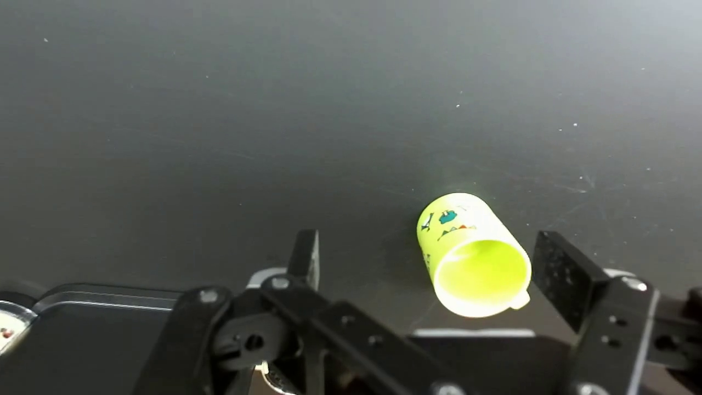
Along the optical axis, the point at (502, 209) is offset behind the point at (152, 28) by 8.6 cm.
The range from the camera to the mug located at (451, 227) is 36.8 cm.
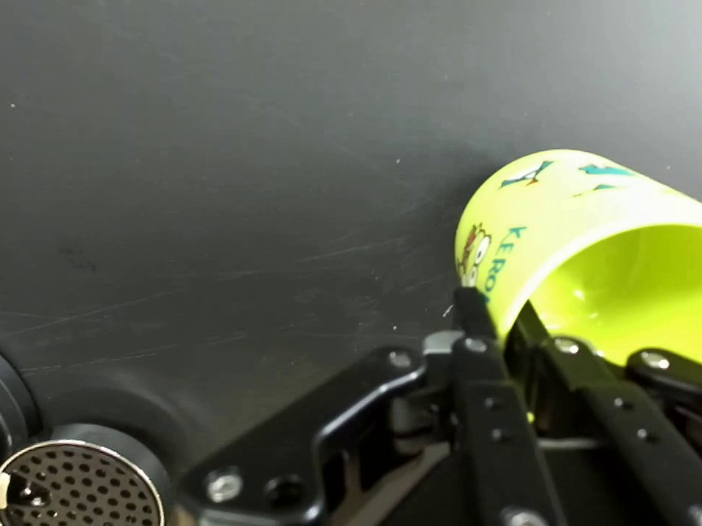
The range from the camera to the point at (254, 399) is 31.1 cm.
